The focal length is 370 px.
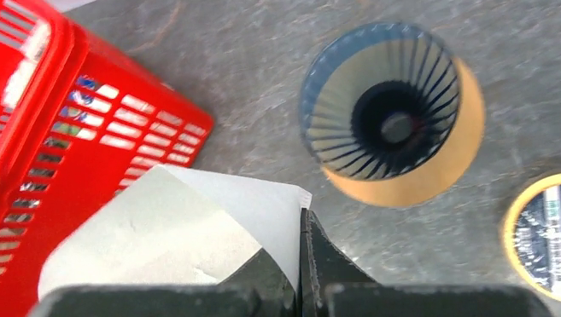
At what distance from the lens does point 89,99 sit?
0.337 meters

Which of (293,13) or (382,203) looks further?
(293,13)

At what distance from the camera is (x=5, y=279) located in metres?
0.373

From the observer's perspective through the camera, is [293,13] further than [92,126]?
Yes

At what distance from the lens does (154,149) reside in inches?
17.26

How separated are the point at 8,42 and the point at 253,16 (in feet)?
1.090

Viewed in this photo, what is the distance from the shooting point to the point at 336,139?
242mm

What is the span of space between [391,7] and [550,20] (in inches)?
6.31

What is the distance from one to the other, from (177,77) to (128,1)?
0.194 metres

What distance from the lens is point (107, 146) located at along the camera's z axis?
0.381 metres

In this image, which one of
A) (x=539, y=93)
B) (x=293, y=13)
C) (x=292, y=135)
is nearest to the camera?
(x=539, y=93)

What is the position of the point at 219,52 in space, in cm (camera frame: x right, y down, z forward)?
(-8.6, -15.0, 53.2)

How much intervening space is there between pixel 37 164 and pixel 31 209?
0.175 feet

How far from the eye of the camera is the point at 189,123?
1.506 ft

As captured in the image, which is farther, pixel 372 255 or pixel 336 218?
pixel 336 218

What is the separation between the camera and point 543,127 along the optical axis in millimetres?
331

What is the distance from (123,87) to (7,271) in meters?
0.213

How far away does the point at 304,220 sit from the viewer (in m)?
0.129

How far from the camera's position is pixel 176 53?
57.2 centimetres

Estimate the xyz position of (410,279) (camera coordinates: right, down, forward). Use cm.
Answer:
(13.3, 12.5, 36.4)

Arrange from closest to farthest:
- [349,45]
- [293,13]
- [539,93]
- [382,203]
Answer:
[349,45] < [382,203] < [539,93] < [293,13]

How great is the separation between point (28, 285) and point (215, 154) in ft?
0.825

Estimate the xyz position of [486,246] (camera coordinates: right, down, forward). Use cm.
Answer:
(19.8, 8.5, 33.7)
